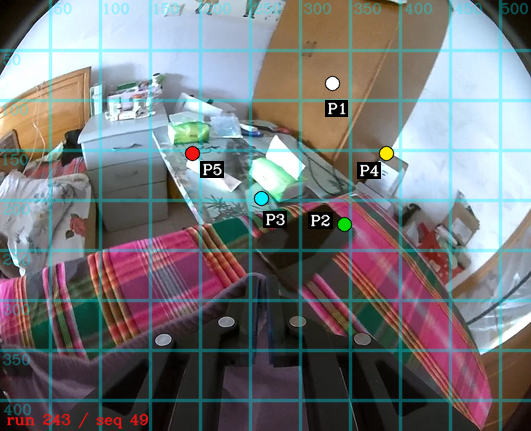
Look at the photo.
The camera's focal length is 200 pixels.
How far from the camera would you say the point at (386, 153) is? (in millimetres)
1107 millimetres
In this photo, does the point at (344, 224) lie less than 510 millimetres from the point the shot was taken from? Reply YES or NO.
YES
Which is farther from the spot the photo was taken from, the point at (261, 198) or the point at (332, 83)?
the point at (332, 83)
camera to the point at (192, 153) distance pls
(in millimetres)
595 millimetres
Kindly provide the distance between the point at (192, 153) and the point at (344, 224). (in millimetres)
513 millimetres
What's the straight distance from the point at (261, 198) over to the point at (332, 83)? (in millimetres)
709 millimetres
